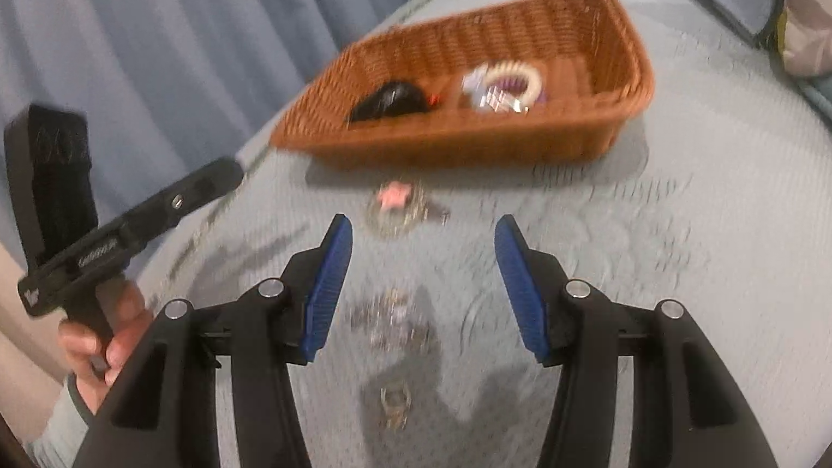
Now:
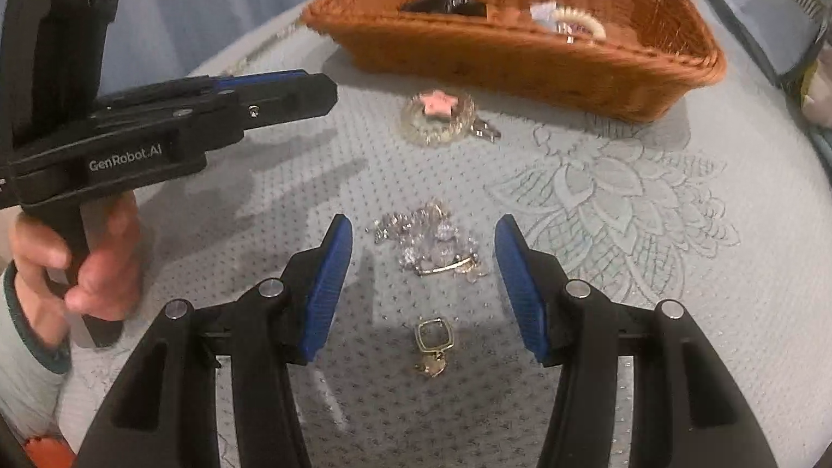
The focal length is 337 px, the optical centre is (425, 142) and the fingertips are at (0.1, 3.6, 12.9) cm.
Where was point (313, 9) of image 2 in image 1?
[279, 130]
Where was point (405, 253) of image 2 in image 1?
[370, 333]
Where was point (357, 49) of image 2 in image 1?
[324, 157]
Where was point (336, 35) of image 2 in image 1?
[302, 148]
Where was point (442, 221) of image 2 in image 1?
[399, 304]
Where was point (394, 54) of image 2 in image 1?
[353, 158]
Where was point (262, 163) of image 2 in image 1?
[253, 262]
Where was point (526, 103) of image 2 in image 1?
[474, 174]
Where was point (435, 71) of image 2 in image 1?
[389, 164]
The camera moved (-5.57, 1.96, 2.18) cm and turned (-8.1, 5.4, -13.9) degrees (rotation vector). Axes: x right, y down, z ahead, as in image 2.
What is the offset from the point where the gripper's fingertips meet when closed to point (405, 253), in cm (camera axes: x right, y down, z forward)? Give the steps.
Same point in image 1: (370, 333)
Lens distortion: too large to triangulate
Depth ≈ 14.5 cm
Right of the camera ≈ -0.9 cm
Down from the camera ≈ 5.0 cm
Offset = (right, down, depth) - fingertips = (-0.9, 5.0, 14.5) - (0.1, 3.6, 12.9) = (-1.0, 1.4, 1.6) cm
Is that point where the fingertips would close? maybe
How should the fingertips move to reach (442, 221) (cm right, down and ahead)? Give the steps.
Same point in image 1: (399, 304)
Lens distortion: small
With the camera's turn undone = (399, 304) rotated by (8.1, -5.4, 13.9) degrees = (338, 237)
Shift in x = 338 - 442 = -104 px
Pixels from centre = 338 - 425 = -87 px
Depth = (focal length × move right - pixels from centre × move ahead) / shift = (337 × (-5.57) - (-87) × 2.18) / (-104) = (-1877.09 - (-189.66)) / (-104) = -1687.43 / (-104) = 16.2 cm
Right of the camera = (x - centre x) × depth / focal length = (442 - 425) × 16.2 / 337 = 0.8 cm
Down from the camera = (y - centre y) × depth / focal length = (221 - 142) × 16.2 / 337 = 3.8 cm
Offset = (right, down, depth) - fingertips = (0.8, 3.8, 16.2) - (0.1, 3.6, 12.9) = (0.7, 0.2, 3.3) cm
Is that point where the fingertips would close? no
